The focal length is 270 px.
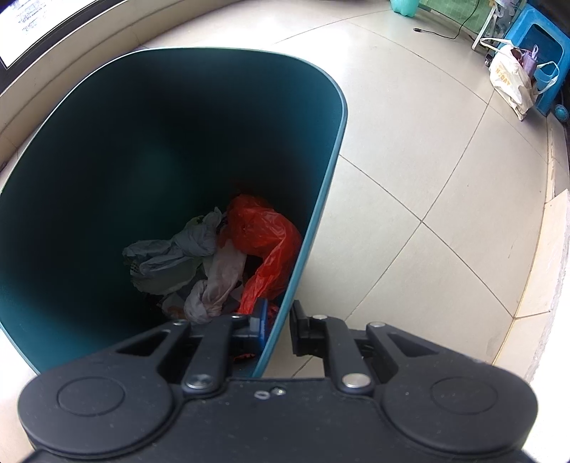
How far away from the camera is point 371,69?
0.528 metres

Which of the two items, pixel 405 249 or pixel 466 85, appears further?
pixel 466 85

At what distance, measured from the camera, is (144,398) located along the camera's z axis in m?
0.045

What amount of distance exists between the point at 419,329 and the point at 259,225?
268 millimetres

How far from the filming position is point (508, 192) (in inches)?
16.18

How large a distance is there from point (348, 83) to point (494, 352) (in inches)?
23.94

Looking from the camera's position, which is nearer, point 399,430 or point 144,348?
point 399,430

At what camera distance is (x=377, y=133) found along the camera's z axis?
44.9 cm

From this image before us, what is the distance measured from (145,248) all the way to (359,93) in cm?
50.8

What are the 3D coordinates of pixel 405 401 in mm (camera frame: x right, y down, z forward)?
(27, 36, 47)

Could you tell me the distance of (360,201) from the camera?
1.300 ft

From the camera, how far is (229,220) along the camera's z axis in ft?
0.950

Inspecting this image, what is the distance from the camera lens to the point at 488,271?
35.2 cm

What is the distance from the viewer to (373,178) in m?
0.412

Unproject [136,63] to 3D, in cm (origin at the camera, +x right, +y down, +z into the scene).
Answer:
(-12.6, -15.0, 15.7)

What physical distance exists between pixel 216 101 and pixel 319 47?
567 millimetres

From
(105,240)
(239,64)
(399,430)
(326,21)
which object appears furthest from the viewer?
(326,21)

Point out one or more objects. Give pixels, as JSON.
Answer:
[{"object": "smooth matt plastic bin", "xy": [314, 199]}]
